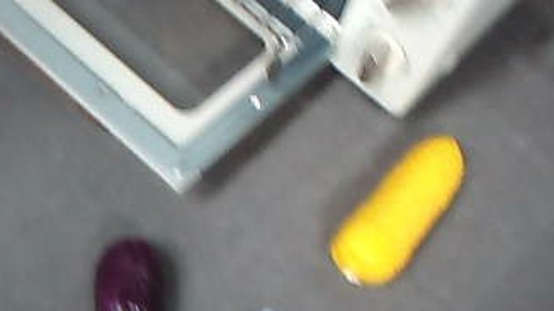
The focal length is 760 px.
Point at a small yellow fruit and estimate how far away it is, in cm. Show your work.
Location: (386, 228)
Edges: (375, 189), (428, 231)
Size in the image = sqrt((428 - 375)**2 + (231 - 189)**2) = 68 px
True size ~ 4.6 cm
Depth = focal length * true size / size in the image = 760 * 4.6 / 68 = 51.4 cm
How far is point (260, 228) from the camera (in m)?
0.528
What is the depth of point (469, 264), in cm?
53.9
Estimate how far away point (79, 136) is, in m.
0.536
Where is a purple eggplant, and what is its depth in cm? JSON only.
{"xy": [130, 271], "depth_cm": 46.4}
